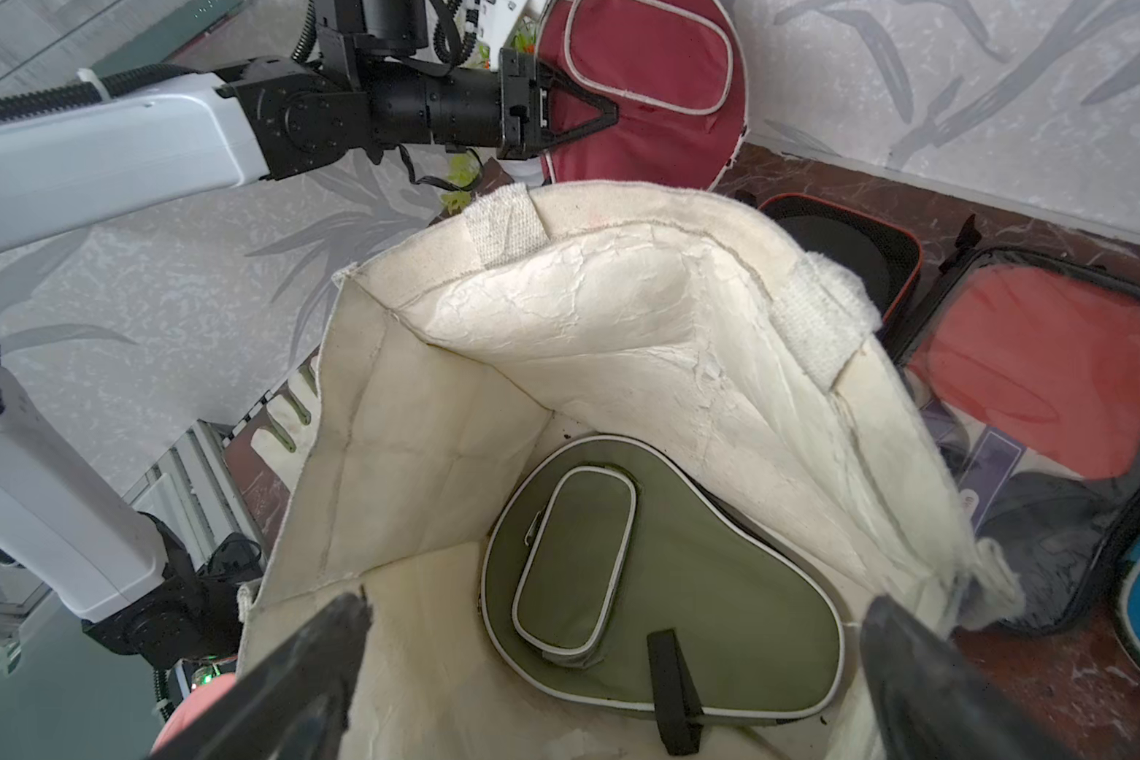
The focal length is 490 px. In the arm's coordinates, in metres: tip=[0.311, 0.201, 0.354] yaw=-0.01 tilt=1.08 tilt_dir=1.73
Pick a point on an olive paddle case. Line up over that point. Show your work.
Olive paddle case: at (742, 576)
Going straight down, the gripper lands at: (747, 670)
Error right in the image ≈ 0.004 m
Error up in the image ≈ 0.057 m
Image right, in the arm's axes = (cos(yaw), sin(yaw)) = (cos(-0.01), sin(-0.01)) = (1.000, -0.010)
Image up, in the arm's axes = (-sin(yaw), cos(yaw)) = (0.010, 1.000)
Move = error right · image right + error up · image up = 0.004 · (1.000, -0.010) + 0.057 · (0.010, 1.000) = (0.005, 0.057) m
Goal = tip + move = (0.311, 0.201) + (0.005, 0.057) = (0.316, 0.258) m
Length of the move = √(0.005² + 0.057²) = 0.057 m
Lined up before the move (within 0.02 m)? 0.057 ≥ 0.02, so no
